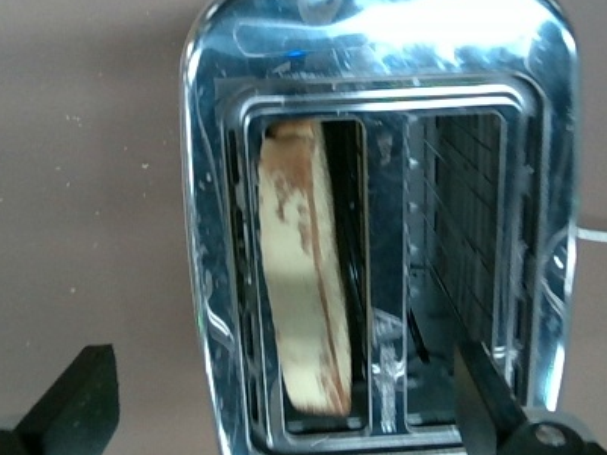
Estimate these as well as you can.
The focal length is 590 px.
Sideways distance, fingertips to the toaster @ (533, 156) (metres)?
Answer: 0.090 meters right, more or less.
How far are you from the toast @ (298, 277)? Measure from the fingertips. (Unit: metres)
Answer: Looks like 0.058 meters.
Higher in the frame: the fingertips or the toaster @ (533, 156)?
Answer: In the frame, the toaster @ (533, 156) appears higher than the fingertips.
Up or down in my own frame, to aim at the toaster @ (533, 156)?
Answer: Head up to aim at the toaster @ (533, 156).
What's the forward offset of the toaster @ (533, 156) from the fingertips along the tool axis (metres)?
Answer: 0.062 meters forward.
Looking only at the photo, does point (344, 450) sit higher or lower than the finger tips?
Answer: Point (344, 450) is lower in the photo.
